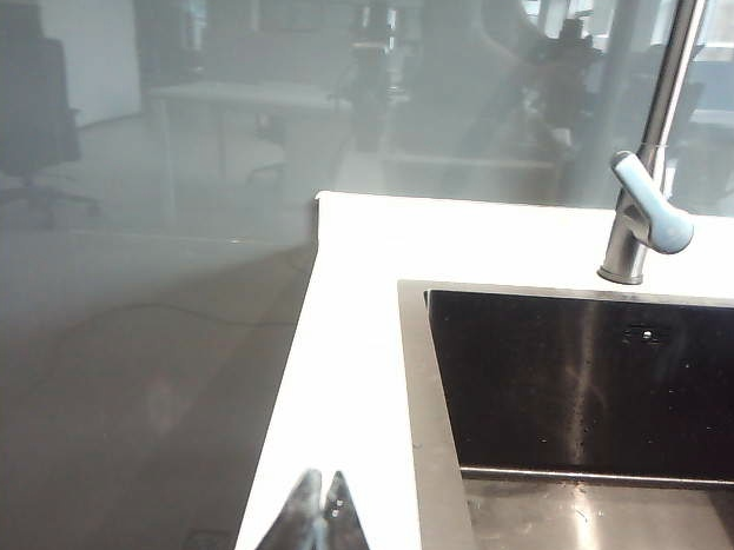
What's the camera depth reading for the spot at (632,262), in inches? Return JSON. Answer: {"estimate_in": 21.5}
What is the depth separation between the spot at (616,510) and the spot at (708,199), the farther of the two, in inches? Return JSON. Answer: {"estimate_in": 4.4}
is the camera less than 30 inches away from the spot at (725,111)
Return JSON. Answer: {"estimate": true}
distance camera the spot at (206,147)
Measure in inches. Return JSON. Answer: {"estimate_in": 23.9}
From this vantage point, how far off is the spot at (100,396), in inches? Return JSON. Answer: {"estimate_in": 28.1}
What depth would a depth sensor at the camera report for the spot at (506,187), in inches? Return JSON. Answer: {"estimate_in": 24.8}
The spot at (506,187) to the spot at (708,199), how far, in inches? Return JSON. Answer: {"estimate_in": 9.5}
